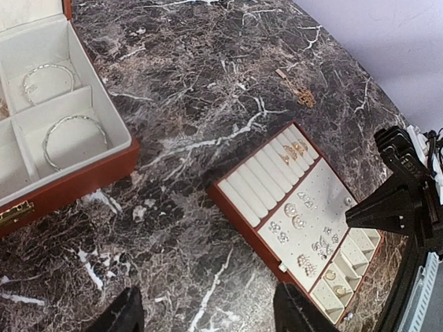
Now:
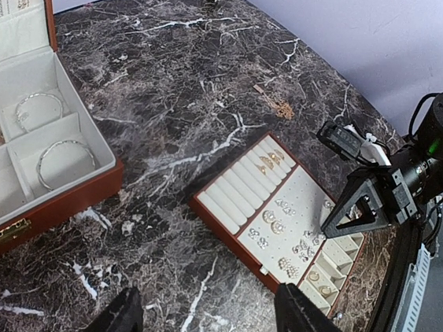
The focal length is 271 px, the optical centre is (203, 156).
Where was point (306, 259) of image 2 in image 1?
[324, 257]
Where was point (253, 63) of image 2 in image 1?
[276, 46]
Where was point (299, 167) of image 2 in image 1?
[322, 159]
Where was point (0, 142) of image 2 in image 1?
[4, 115]
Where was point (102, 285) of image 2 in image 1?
[109, 274]
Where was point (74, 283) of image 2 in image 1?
[78, 271]
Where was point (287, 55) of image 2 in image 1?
[310, 41]
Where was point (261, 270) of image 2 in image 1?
[280, 266]
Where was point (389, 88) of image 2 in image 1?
[409, 85]
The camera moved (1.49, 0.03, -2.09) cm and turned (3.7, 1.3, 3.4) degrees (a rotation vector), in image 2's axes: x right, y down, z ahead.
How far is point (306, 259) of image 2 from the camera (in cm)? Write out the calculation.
Same point in image 1: (324, 257)
Lens distortion: too large to triangulate
Estimated depth ≈ 27.9 cm
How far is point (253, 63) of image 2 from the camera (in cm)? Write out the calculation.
Same point in image 1: (276, 46)
Lens distortion: too large to triangulate
Estimated depth ≈ 48.1 cm
